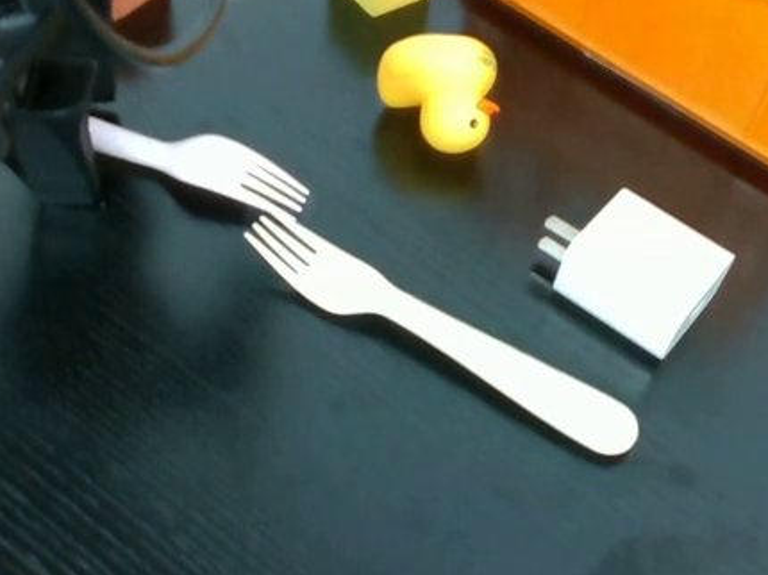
If a gripper meant to grasp the rightmost of the fork @ (325,275) or the white charger @ (636,268) in the image slipped onto the other one, which did it end up grasping?
(1) the white charger
(2) the fork
Answer:
(2)
To correct an aim that landed on the fork @ (325,275) when the white charger @ (636,268) was the target, which way in the image should it move, left or right?
(1) left
(2) right
Answer:
(2)
If every pixel's x is replaced by the image width minus x, which side of the duck @ (438,72) does the pale handle @ (601,424) land on, right or left?
(1) right
(2) left
Answer:
(2)
Reading the photo row by row from the bottom, which of the pale handle @ (601,424) or the white charger @ (636,268) would you reach first?
(1) the white charger
(2) the pale handle
Answer:
(2)
